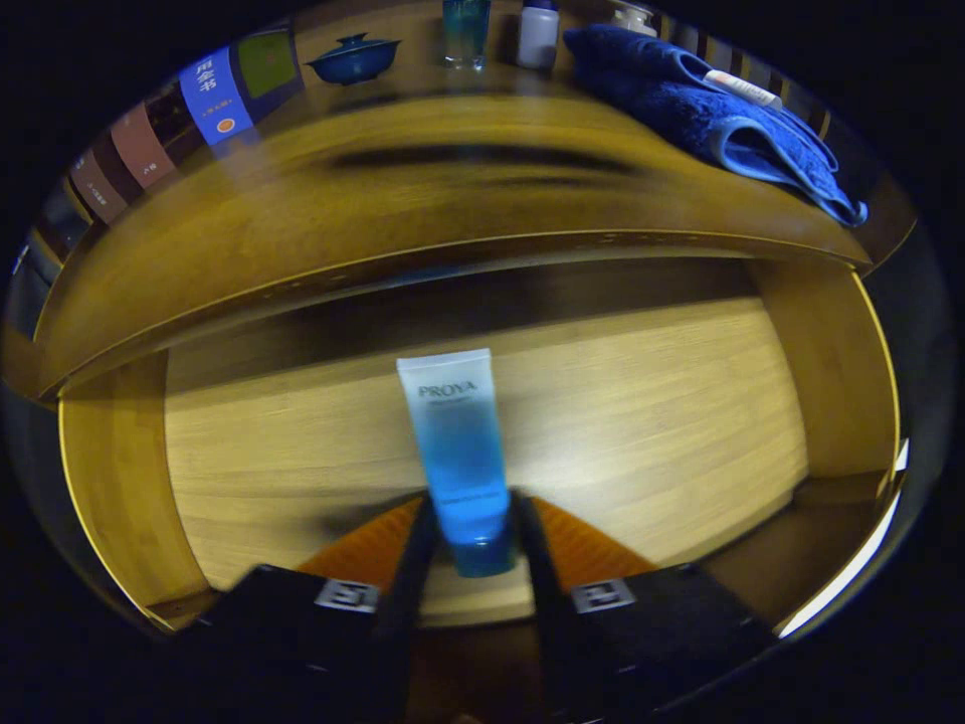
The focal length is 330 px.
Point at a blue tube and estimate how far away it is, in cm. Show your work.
Position in the image: (462, 459)
Edges: (425, 470), (502, 459)
Apparent size = sqrt((502 - 425)^2 + (470 - 459)^2) = 78 px
Real size: about 3.1 cm
Distance = focal length * real size / apparent size = 330 * 3.1 / 78 = 13.1 cm
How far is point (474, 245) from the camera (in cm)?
6.7
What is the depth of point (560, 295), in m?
0.18
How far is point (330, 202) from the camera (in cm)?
6.9
